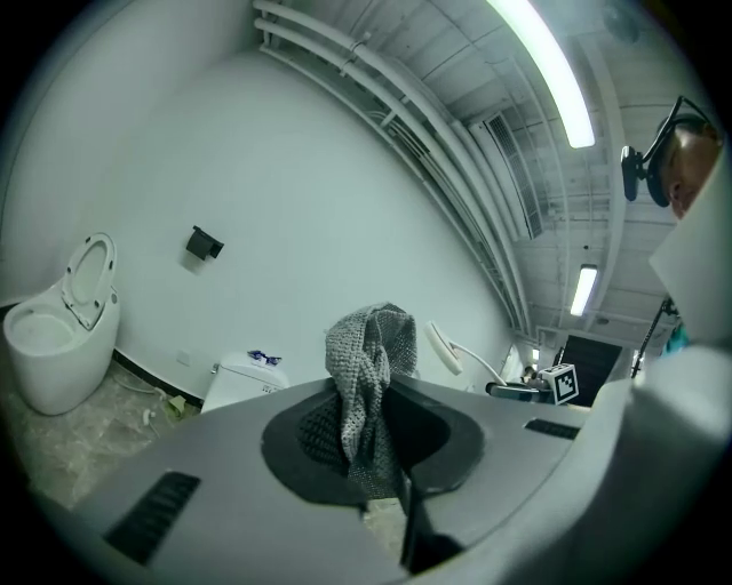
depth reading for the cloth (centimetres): 8.8
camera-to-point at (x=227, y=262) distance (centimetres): 80.9
